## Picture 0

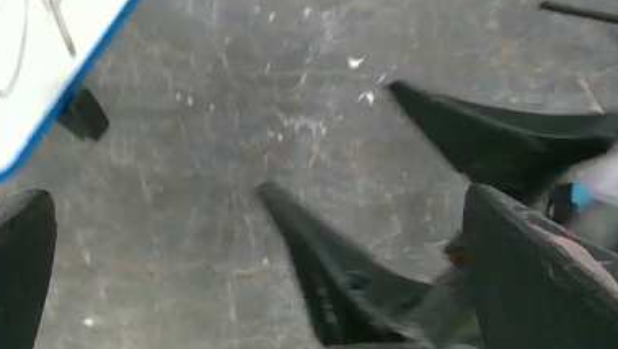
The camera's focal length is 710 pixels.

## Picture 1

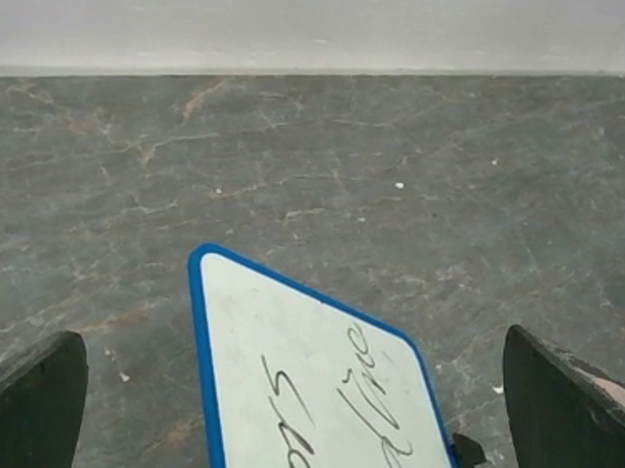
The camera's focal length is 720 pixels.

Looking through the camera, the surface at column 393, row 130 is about 68.1 cm away.
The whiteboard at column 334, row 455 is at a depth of 36.4 cm.
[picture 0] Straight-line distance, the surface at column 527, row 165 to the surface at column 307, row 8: 18.7 cm.
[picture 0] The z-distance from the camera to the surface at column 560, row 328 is 10.3 cm.
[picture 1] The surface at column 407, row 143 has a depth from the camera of 67.0 cm.
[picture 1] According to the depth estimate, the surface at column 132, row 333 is 51.9 cm from the camera.
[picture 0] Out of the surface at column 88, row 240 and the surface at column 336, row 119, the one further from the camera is the surface at column 336, row 119.
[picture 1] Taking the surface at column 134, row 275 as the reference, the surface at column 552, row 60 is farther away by 21.7 cm.
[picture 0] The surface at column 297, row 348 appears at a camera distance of 42.6 cm.
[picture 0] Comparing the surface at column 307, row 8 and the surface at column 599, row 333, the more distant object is the surface at column 307, row 8.
